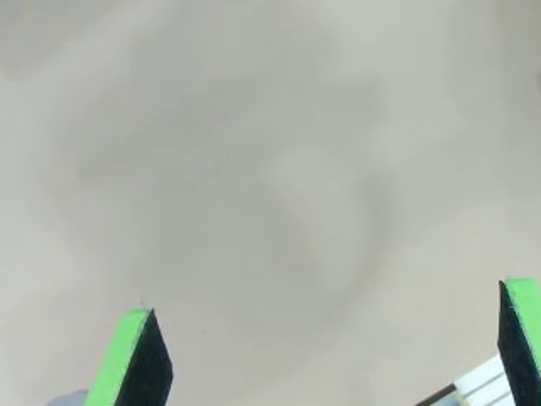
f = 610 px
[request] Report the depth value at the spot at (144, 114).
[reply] About 13.1 in
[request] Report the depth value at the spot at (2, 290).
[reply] About 14.4 in
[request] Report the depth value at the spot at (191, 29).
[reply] About 12.5 in
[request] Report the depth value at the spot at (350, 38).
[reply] About 12.9 in
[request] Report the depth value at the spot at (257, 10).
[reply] About 12.5 in
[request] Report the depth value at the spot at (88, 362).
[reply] About 15.3 in
